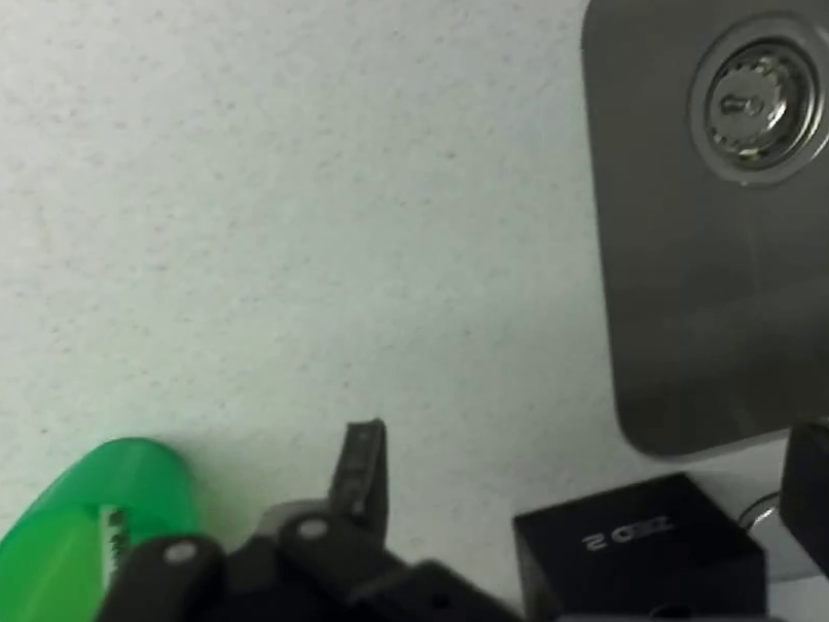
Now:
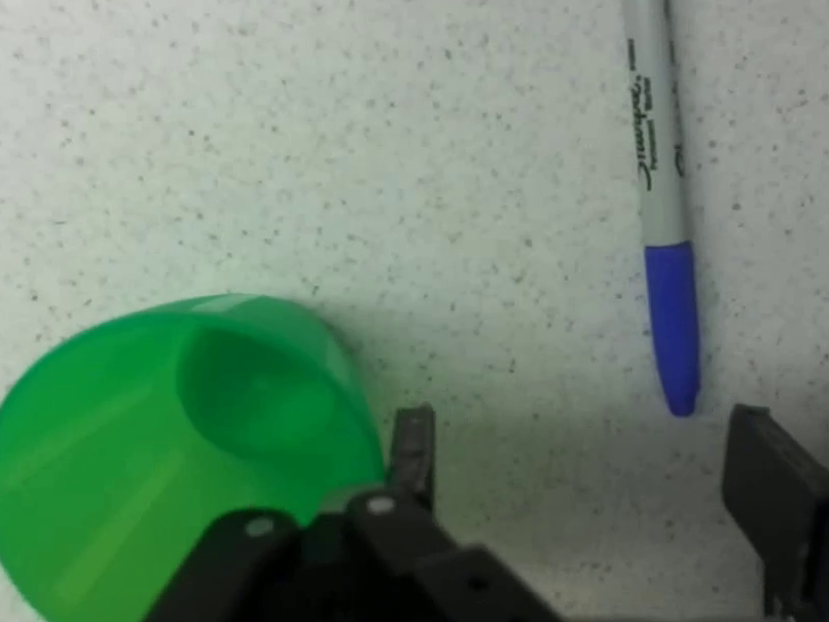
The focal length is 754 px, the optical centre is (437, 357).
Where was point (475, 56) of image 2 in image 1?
[303, 267]
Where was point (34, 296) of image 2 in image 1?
[43, 431]
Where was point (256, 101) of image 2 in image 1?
[174, 305]
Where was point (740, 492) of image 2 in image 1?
on the gripper
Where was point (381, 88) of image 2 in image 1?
[249, 291]
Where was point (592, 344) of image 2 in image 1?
[394, 416]
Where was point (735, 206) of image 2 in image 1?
[466, 331]
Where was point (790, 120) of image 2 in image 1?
[490, 283]
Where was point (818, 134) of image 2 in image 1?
[507, 288]
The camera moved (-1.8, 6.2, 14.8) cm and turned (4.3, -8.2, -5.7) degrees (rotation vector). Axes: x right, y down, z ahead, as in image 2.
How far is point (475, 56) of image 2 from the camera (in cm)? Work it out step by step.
In image 1: (303, 267)
Lens distortion: small
Without the rotation = (303, 267) rotated by (-4.3, 8.2, 5.7) degrees = (419, 318)
Shift in y = 318 − 56 = 262 px
Pixels from centre = 318 − 357 = -39 px
Depth = (focal length × move down − pixels from centre × move ahead) / shift = (754 × 6.2 − (-39) × 14.8) / 262 = (4674.8 − (-577.2)) / 262 = 5252 / 262 = 20.0 cm
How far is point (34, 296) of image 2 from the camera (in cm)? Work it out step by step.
In image 1: (43, 431)
Lens distortion: small
Without the rotation = (43, 431) rotated by (-4.3, 8.2, 5.7) degrees = (161, 450)
Shift in y = 450 − 296 = 154 px
Pixels from centre = 450 − 357 = 93 px
Depth = (focal length × move down − pixels from centre × move ahead) / shift = (754 × 6.2 − 93 × 14.8) / 154 = (4674.8 − 1376.4) / 154 = 3298.4 / 154 = 21.4 cm
